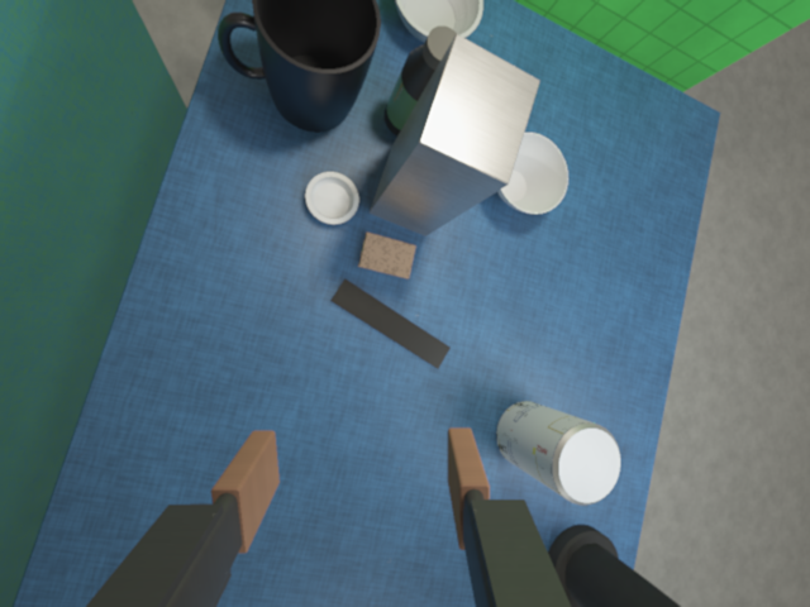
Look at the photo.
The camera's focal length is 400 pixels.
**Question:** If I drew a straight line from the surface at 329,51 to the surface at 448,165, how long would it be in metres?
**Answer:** 0.236 m

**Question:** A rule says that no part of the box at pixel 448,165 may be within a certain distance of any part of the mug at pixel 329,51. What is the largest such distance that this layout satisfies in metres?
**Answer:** 0.049 m

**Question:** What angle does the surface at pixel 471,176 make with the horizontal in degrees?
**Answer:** 90°

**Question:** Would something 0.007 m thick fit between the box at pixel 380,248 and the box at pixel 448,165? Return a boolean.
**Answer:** true

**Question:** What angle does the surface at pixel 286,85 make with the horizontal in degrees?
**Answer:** 88°

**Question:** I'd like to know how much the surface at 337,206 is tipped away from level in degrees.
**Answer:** 0°

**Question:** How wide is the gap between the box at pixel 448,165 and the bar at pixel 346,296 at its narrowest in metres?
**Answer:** 0.075 m

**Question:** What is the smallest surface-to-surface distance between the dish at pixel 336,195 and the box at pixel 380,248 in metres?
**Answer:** 0.022 m

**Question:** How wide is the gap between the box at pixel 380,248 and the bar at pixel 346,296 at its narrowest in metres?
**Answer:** 0.019 m

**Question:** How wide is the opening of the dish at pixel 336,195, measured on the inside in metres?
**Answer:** 0.044 m

